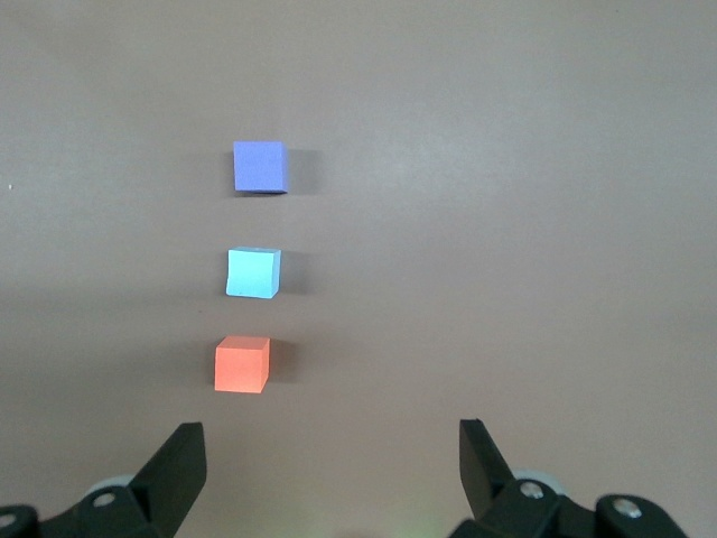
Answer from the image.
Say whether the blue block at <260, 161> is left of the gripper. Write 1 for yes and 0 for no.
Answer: 1
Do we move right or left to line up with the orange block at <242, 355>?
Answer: Pretty sure it's left.
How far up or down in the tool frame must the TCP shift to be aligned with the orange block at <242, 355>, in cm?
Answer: Shift 10.1 cm down.
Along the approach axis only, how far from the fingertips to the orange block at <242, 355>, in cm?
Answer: 40.6 cm from the fingertips.
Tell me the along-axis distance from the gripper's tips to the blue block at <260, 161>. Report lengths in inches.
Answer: 15.7 in or so.
